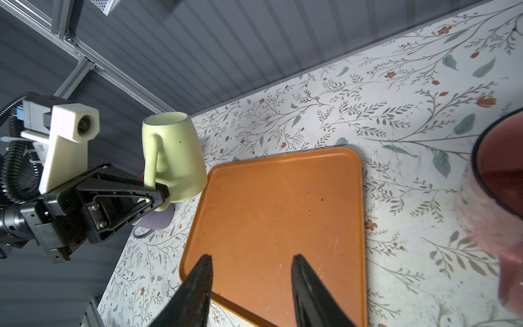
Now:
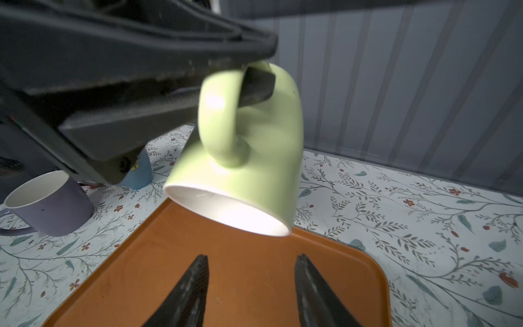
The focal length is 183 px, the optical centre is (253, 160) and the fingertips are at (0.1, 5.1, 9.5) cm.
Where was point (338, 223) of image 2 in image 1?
[325, 132]
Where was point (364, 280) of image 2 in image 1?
[345, 167]
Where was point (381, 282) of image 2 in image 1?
[358, 163]
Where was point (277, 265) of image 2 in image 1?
[284, 186]
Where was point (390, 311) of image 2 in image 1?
[366, 180]
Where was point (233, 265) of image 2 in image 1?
[257, 199]
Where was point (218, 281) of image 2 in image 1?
[250, 212]
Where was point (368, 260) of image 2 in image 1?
[346, 150]
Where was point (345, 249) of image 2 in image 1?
[328, 151]
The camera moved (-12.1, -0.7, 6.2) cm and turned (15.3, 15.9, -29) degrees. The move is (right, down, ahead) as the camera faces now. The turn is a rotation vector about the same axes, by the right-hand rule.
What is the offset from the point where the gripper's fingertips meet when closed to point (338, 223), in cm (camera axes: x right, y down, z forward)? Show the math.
In image 1: (325, 132)
Lens distortion: small
Corrected for the turn = (325, 132) rotated by (-15.3, -15.9, 29) degrees = (266, 204)
Disparity in x = 266 − 338 = -72 px
Pixels from centre = 266 − 253 = 13 px
Depth = (focal length × move right − pixels from centre × move ahead) / disparity = (183 × (-12.1) − 13 × 6.2) / (-72) = (-2214.3 − 80.6) / (-72) = -2294.9 / (-72) = 31.9 cm
Right of the camera ≈ 14.7 cm
Down from the camera ≈ 10.1 cm
From the fingertips = (right, down, depth) − fingertips = (14.7, 10.1, 31.9) − (0.1, 5.1, 9.5) = (14.6, 5.0, 22.4) cm
If I closed now, would that point be between the fingertips? no
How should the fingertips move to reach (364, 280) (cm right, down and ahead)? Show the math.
In image 1: (345, 167)
Lens distortion: small
Corrected for the turn = (345, 167) rotated by (-15.3, -15.9, 29) degrees = (268, 245)
Disparity in x = 268 − 364 = -96 px
Pixels from centre = 268 − 253 = 15 px
Depth = (focal length × move right − pixels from centre × move ahead) / disparity = (183 × (-12.1) − 15 × 6.2) / (-96) = (-2214.3 − 93) / (-96) = -2307.3 / (-96) = 24.0 cm
Right of the camera ≈ 14.6 cm
Down from the camera ≈ 14.7 cm
From the fingertips = (right, down, depth) − fingertips = (14.6, 14.7, 24.0) − (0.1, 5.1, 9.5) = (14.5, 9.6, 14.5) cm
If I closed now, would that point be between the fingertips? no
